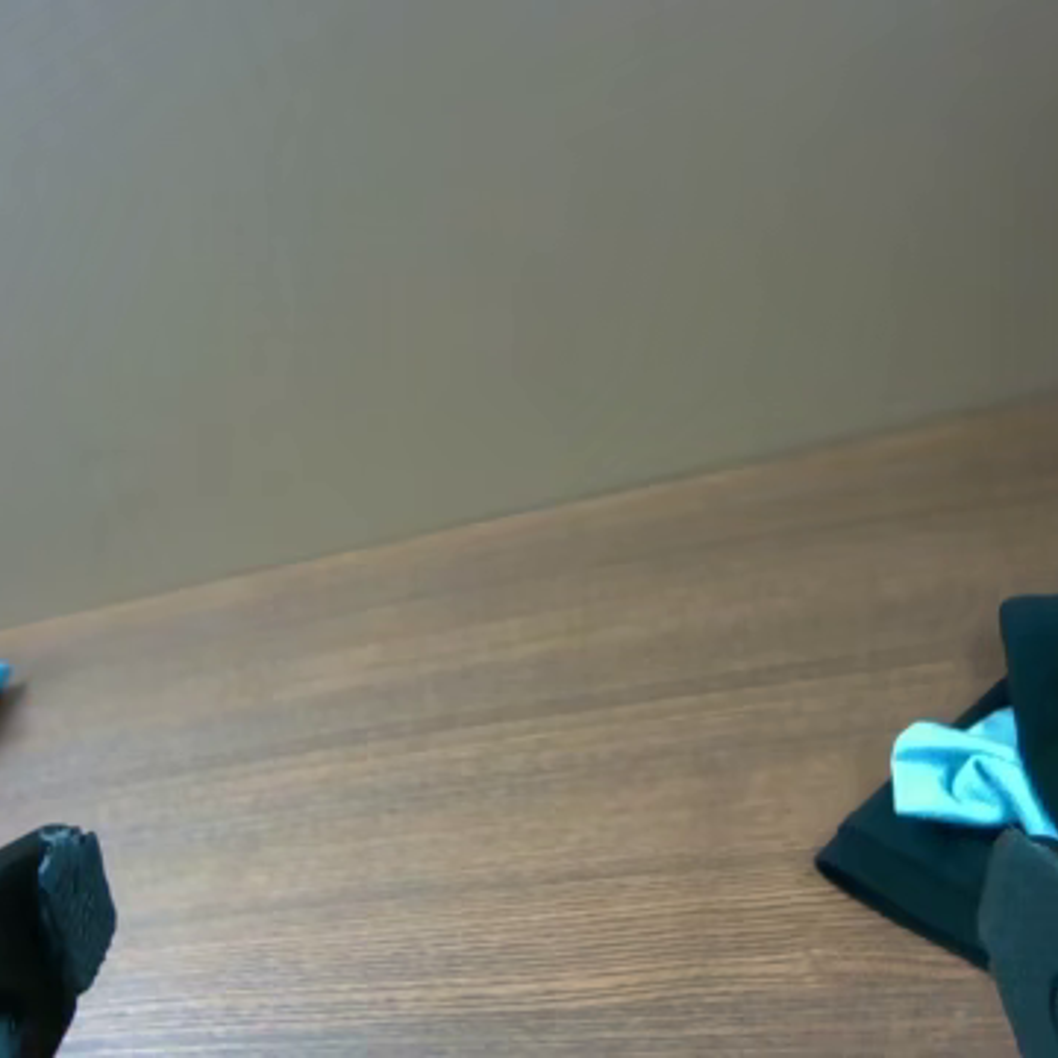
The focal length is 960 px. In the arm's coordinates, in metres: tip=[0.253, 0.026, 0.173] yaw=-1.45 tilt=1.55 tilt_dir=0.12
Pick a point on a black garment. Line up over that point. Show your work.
Black garment: pixel (903, 865)
Where the gripper would land: below the picture
Offset right in the picture ≈ 0.062 m
Offset up in the picture ≈ 0.150 m
Picture right, in the arm's axes = (cos(yaw), sin(yaw)) = (cos(-1.45), sin(-1.45)) = (0.121, -0.993)
Picture up, in the arm's axes = (-sin(yaw), cos(yaw)) = (0.993, 0.121)
Move = offset right × picture right + offset up × picture up = 0.062 × (0.121, -0.993) + 0.150 × (0.993, 0.121) = (0.156, -0.043) m
Goal = tip + move = (0.253, 0.026) + (0.156, -0.043) = (0.409, -0.017) m
Length of the move = √(0.156² + (-0.043)²) = 0.162 m
Already lined up (within 0.02 m)? 0.162 ≥ 0.02, so no
